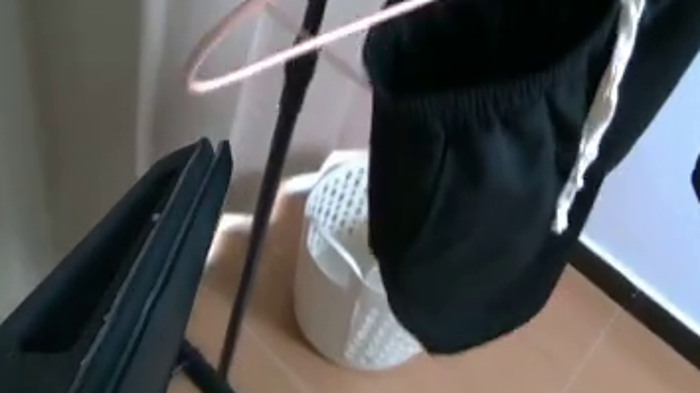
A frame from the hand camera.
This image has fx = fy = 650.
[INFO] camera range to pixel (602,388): 1.47 meters
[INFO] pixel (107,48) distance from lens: 0.81 meters
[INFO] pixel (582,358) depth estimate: 1.52 meters
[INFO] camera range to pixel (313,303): 1.29 meters
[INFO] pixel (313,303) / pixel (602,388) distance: 0.73 meters
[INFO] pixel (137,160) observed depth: 0.99 meters
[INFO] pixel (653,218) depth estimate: 1.58 meters
